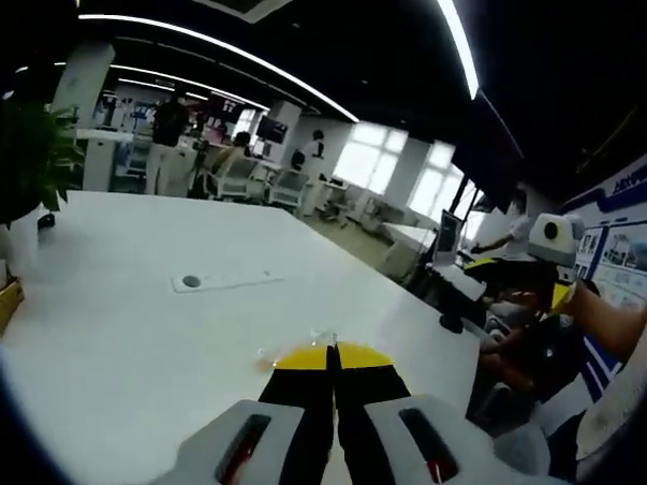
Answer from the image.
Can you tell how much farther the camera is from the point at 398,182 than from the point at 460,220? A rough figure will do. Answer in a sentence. It's 13 feet deeper.
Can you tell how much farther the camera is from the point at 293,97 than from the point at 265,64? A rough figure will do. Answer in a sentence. It's 8 feet deeper.
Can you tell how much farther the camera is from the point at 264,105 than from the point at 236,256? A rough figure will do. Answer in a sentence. It's 17 feet deeper.
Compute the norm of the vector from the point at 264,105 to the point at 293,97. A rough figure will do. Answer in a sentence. My estimate is 4 feet.
